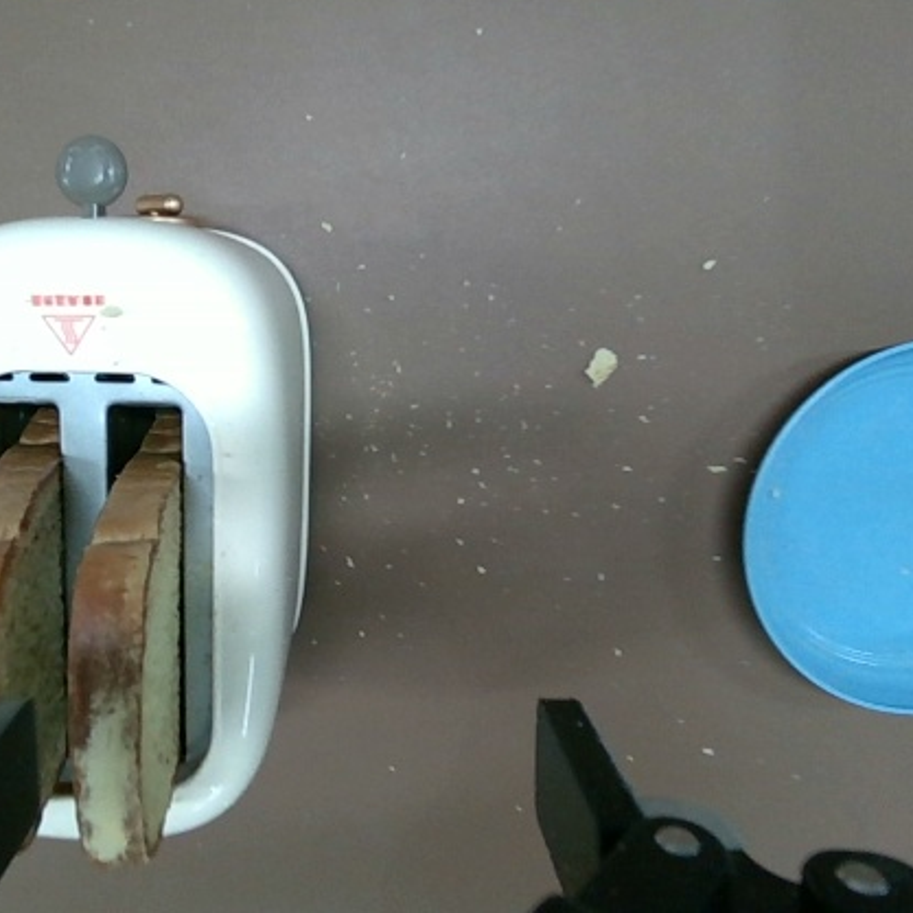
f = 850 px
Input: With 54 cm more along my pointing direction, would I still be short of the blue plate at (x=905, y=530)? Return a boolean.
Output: False
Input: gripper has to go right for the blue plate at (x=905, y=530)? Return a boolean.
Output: True
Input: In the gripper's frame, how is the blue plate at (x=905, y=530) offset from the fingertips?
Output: 30.9 cm to the right; 3.4 cm down; 28.2 cm forward
